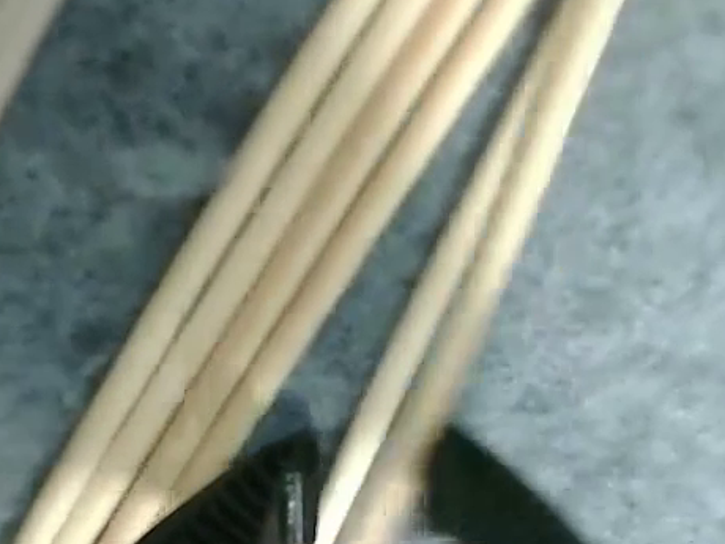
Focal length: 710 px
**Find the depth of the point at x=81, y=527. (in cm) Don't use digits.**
Eleven centimetres

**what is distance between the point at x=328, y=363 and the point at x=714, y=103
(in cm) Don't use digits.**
Seven centimetres

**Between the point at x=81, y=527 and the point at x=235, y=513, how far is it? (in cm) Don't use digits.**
Three centimetres

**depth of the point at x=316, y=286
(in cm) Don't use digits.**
Eleven centimetres

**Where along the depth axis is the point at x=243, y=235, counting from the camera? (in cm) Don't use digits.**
Ten centimetres

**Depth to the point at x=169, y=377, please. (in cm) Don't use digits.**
Eleven centimetres

